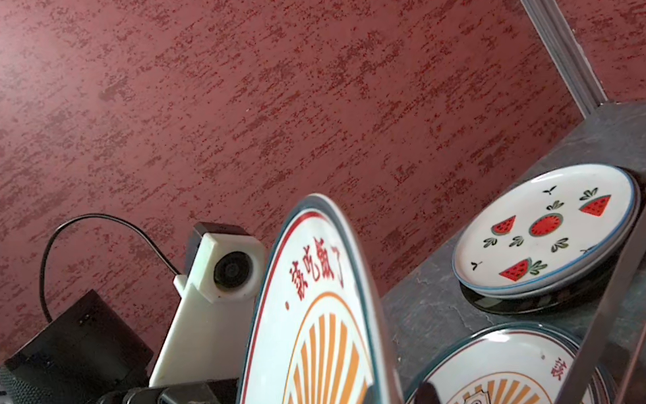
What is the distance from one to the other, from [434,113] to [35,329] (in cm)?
63.8

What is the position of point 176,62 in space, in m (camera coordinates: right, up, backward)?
(-0.200, 0.187, -0.656)

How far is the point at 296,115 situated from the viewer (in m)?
0.683

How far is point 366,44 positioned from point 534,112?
1.032ft

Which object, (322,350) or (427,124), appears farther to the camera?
(427,124)

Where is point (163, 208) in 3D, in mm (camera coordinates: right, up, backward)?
(-221, -5, -685)

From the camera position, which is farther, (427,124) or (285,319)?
(427,124)

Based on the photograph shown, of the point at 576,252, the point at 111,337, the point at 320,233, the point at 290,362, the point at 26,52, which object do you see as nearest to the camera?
the point at 320,233

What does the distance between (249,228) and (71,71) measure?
30.8 cm

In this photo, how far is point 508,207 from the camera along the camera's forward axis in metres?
0.544

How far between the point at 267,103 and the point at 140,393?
493 mm

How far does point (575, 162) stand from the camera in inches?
23.26

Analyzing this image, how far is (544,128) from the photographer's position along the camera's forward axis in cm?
72.6

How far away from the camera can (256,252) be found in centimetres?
27.0

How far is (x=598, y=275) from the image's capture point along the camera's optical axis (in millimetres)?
363

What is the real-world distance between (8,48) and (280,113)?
1.147 feet

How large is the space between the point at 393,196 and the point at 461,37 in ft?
0.884

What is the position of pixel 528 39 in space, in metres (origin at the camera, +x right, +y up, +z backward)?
(0.355, 0.262, -0.700)

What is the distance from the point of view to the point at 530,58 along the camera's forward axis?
2.311 ft

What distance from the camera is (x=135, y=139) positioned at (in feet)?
2.191

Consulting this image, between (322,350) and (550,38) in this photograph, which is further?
(550,38)

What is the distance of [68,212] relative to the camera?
2.214 ft

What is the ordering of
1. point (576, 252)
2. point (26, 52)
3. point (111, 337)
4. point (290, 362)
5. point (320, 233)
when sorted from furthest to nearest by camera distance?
point (26, 52) → point (576, 252) → point (111, 337) → point (290, 362) → point (320, 233)
